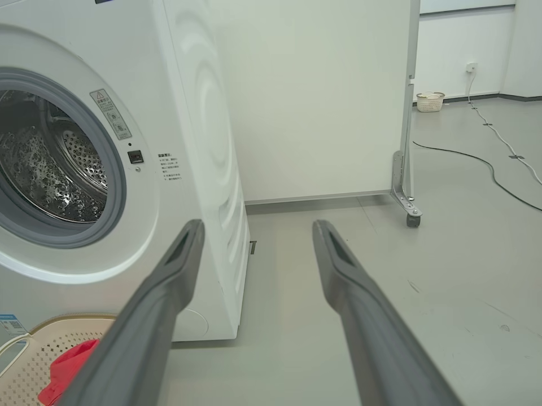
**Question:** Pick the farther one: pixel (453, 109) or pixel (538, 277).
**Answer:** Comparing pixel (538, 277) and pixel (453, 109), the more distant object is pixel (453, 109).

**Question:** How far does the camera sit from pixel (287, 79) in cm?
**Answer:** Relative to the camera, pixel (287, 79) sits at a depth of 97 centimeters.

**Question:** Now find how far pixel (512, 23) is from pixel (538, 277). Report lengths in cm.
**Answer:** The distance of pixel (538, 277) from pixel (512, 23) is about 312 centimeters.

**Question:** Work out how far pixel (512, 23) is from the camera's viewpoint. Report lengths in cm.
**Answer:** Pixel (512, 23) has a depth from the camera of 274 centimeters.

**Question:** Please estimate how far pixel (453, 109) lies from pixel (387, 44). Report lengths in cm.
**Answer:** Straight-line distance, pixel (453, 109) to pixel (387, 44): 227 centimeters.

